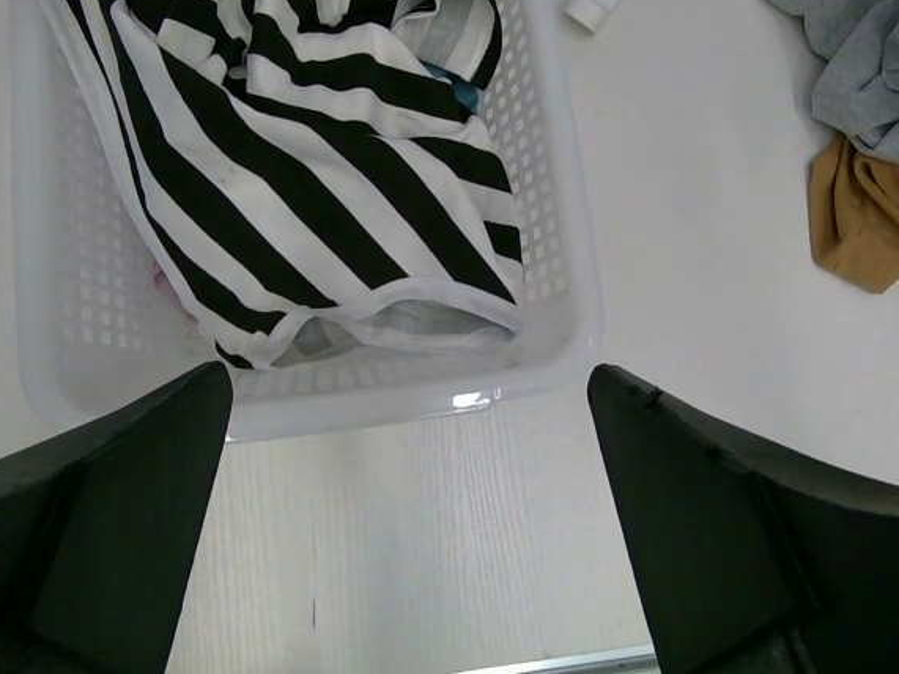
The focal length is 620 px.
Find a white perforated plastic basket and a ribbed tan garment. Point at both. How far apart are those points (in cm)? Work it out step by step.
White perforated plastic basket: at (99, 336), depth ≈ 30.9 cm
Ribbed tan garment: at (866, 200), depth ≈ 43.6 cm
Difference across the image ≈ 49.1 cm
Depth difference = 43.6 − 30.9 = 12.7 cm
Straight-line distance = √(difference across the image² + depth difference²) = √(49.1² + 12.7²) = 50.7 cm
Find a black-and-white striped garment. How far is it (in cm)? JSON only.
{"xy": [306, 178], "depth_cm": 28.9}
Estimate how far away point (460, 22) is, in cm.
33.7
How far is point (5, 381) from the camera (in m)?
0.352
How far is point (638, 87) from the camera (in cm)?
44.7
